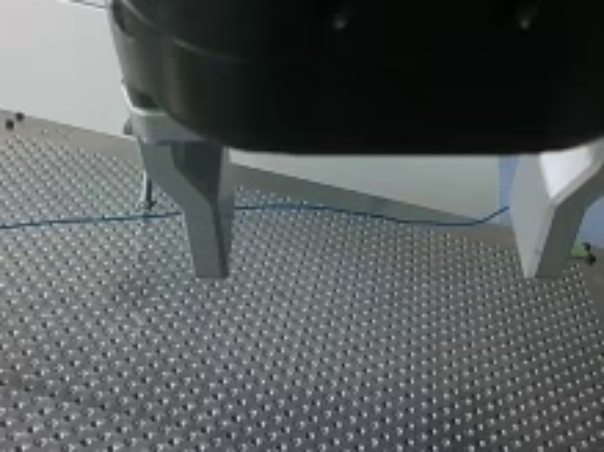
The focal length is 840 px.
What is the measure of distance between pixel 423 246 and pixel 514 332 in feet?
0.548

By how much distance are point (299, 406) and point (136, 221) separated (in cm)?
31.6

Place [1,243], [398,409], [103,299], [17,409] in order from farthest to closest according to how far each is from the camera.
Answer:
[1,243] > [103,299] > [398,409] > [17,409]

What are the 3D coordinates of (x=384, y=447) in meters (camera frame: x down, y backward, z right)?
(0.177, -0.671, 0.066)

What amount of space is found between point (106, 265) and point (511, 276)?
1.487 feet

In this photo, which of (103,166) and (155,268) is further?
(103,166)

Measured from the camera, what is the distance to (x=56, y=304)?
2.473ft

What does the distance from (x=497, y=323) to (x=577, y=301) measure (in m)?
0.128

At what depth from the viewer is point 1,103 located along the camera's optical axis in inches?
62.92

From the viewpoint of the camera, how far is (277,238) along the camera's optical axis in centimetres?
93.2

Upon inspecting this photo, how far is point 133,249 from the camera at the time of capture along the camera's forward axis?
0.857 metres

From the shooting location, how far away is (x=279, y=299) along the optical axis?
826mm

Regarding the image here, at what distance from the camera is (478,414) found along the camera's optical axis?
0.730m

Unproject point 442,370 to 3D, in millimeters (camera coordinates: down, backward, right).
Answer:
(134, -774, 130)

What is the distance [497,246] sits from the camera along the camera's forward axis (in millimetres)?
1018

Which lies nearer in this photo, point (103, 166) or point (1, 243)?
point (1, 243)

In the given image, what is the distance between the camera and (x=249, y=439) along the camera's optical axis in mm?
651

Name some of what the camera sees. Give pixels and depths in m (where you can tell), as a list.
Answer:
- perforated table [343, 409]: 0.702 m
- thin blue cable [26, 224]
